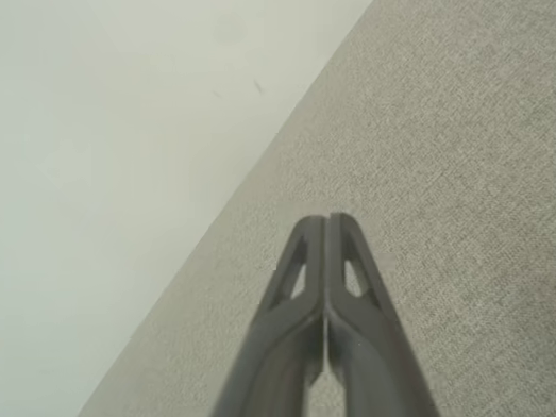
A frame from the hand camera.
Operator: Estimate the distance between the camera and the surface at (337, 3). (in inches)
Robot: 22.1 inches
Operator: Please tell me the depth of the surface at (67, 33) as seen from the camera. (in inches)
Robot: 22.5 inches
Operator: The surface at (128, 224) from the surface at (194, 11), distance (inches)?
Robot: 10.6 inches
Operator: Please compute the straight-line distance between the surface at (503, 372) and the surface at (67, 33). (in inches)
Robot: 21.9 inches
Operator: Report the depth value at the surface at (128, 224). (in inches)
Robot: 26.5 inches
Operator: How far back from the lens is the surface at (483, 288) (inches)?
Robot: 7.1 inches
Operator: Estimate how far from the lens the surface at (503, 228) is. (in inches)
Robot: 7.4 inches
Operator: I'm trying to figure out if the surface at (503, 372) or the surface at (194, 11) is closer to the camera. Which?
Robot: the surface at (503, 372)
